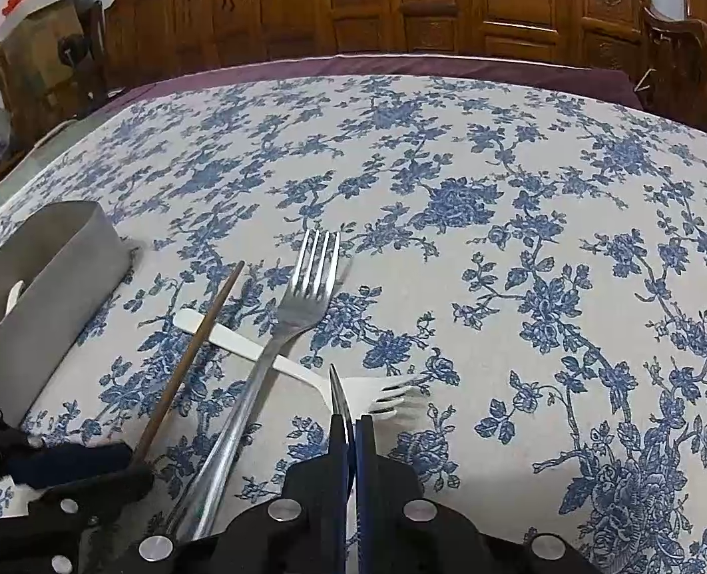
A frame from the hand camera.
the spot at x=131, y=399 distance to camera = 0.192 metres
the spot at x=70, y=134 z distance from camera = 0.703 metres
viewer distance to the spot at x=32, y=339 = 0.198 metres
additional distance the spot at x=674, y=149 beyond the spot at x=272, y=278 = 0.068 metres
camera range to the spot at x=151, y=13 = 1.283 metres
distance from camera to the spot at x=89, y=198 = 0.400 metres
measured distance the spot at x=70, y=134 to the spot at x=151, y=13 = 1.026 metres
